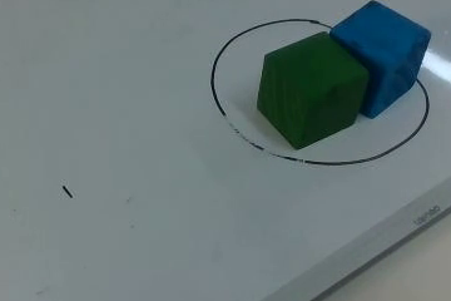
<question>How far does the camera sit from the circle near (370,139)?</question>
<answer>52 cm</answer>
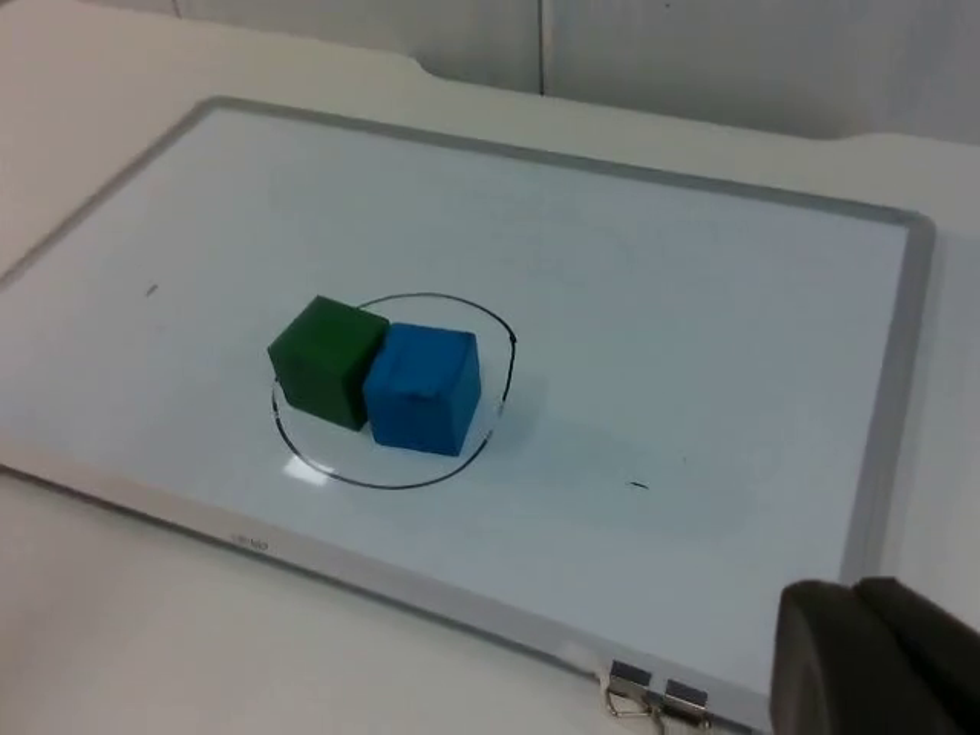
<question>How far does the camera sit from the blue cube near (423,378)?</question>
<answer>48 cm</answer>
